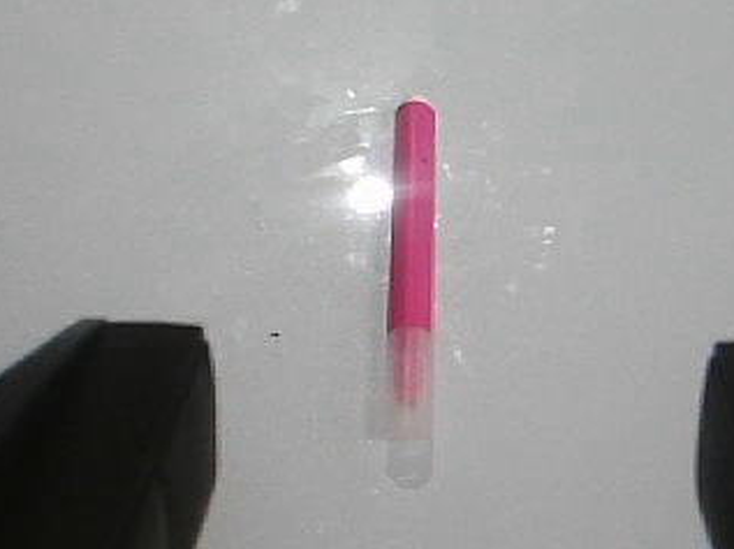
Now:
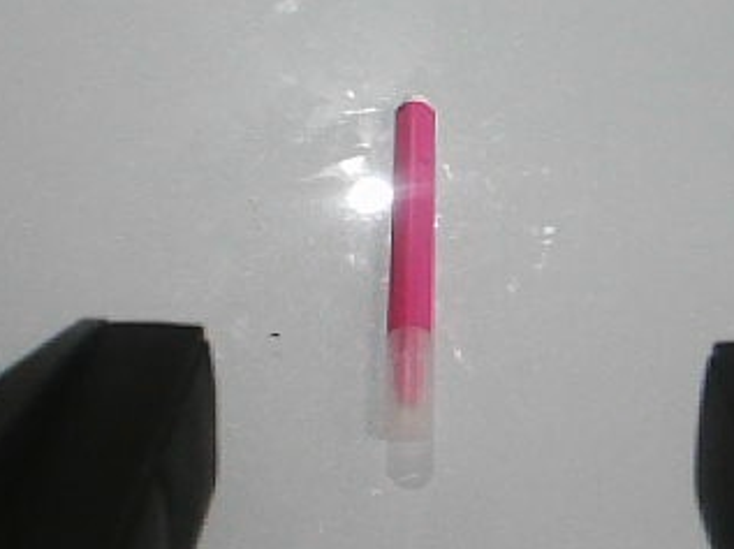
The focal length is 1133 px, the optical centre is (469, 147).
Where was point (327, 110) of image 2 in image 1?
[327, 109]
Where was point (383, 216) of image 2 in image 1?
[383, 216]
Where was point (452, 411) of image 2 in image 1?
[452, 411]
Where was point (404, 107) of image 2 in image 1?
[403, 107]
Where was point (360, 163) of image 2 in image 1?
[359, 163]
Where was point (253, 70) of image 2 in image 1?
[253, 70]
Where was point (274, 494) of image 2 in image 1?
[274, 494]
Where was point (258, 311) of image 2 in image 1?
[258, 311]
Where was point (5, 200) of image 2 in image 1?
[6, 200]
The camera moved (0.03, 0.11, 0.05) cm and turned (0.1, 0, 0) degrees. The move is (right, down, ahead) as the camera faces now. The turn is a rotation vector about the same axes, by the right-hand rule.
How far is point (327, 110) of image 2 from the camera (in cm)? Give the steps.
Match in image 1: (327, 109)
Lens distortion: small
With the camera's turn undone = (327, 109) rotated by (-0.1, 0, 0) degrees = (327, 111)
Disparity in y = 111 - 110 = 1 px, too small to triangulate
Estimated depth ≈ 44.6 cm
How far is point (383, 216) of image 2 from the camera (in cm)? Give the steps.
Match in image 1: (383, 216)
Lens distortion: small
With the camera's turn undone = (383, 216) rotated by (-0.1, 0, 0) degrees = (383, 218)
Disparity in y = 218 - 216 = 2 px, too small to triangulate
Estimated depth ≈ 42.0 cm
